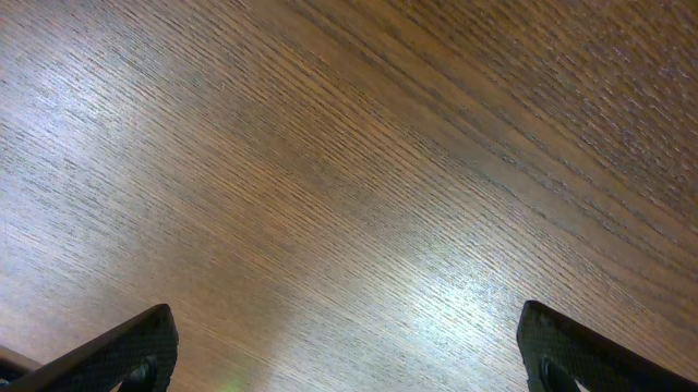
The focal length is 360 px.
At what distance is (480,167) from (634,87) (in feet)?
0.183

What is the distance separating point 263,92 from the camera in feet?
0.448

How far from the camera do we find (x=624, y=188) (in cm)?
13.7

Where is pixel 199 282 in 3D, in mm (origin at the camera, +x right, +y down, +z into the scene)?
(-82, 47, 192)

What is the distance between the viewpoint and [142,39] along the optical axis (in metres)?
0.133

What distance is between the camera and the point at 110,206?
17.4 cm

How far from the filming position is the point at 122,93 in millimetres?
144

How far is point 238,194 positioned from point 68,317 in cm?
16.3

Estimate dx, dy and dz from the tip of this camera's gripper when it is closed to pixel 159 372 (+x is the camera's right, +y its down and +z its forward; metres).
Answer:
(-0.046, 0.010, -0.009)

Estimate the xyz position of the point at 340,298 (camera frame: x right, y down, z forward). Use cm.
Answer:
(-0.4, 5.3, 18.4)

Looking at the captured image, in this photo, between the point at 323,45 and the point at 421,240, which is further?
the point at 421,240

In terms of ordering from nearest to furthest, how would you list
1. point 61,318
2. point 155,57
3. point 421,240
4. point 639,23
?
point 639,23
point 155,57
point 421,240
point 61,318

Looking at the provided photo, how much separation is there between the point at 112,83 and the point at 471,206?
156 millimetres

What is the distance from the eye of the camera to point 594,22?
112mm

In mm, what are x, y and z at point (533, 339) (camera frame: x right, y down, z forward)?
(46, 36, 88)

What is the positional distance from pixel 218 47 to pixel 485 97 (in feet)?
0.327

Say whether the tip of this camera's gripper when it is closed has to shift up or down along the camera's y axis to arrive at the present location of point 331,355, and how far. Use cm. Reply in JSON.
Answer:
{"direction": "down", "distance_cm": 6.0}

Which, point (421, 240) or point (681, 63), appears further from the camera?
point (421, 240)

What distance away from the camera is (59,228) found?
18.6 cm

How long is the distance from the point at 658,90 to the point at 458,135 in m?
0.066

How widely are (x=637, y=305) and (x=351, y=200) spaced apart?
142 millimetres

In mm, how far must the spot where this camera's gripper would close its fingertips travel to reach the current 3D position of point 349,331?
108

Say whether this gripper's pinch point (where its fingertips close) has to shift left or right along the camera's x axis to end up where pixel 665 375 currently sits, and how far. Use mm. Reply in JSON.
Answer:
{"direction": "right", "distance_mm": 54}

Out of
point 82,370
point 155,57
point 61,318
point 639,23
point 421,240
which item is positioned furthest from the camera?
point 61,318

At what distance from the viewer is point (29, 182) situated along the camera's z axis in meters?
0.173

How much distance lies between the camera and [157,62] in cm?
13.6

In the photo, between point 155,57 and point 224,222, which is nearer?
point 155,57
